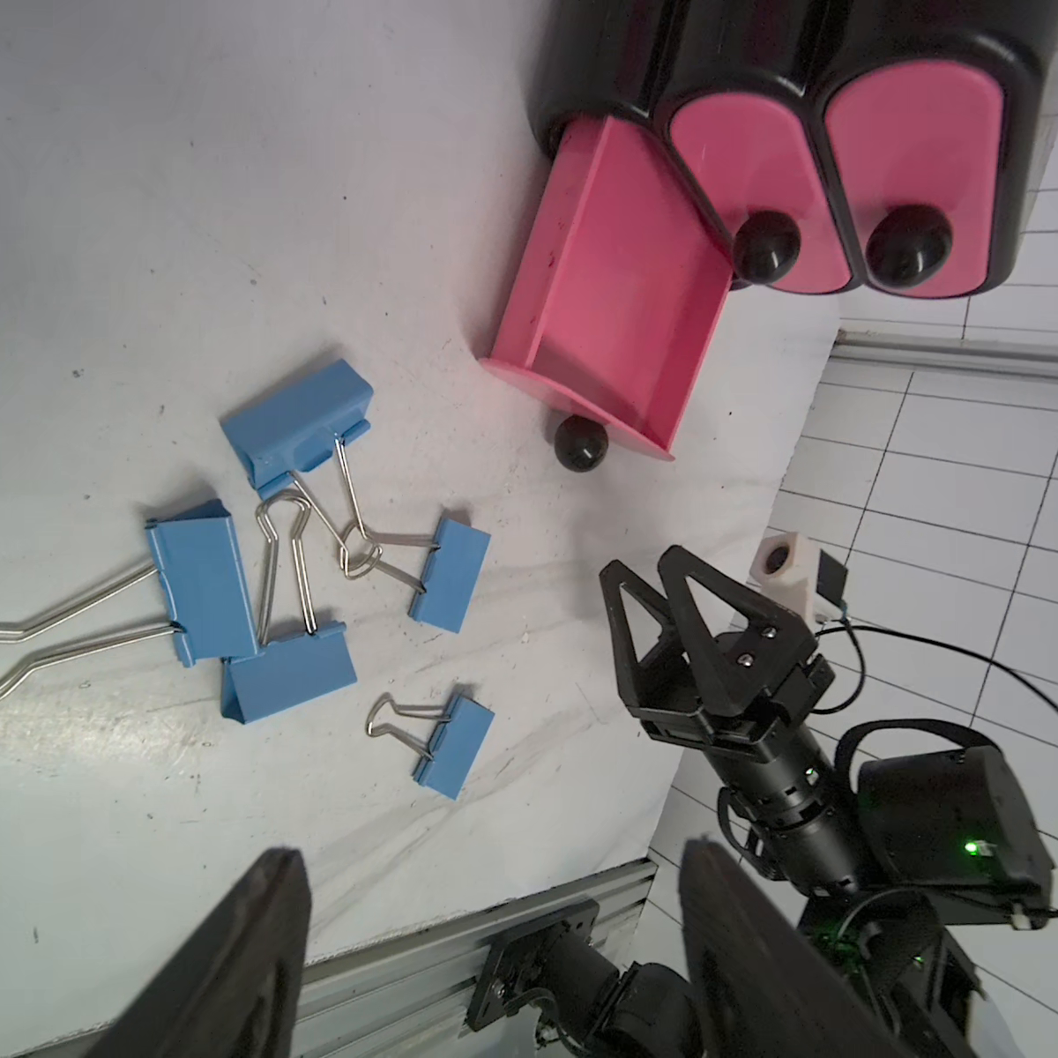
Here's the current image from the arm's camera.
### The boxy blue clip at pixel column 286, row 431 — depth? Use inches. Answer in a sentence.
Its depth is about 8.3 in.

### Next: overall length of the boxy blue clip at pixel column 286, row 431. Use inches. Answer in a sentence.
It's 2.1 in long.

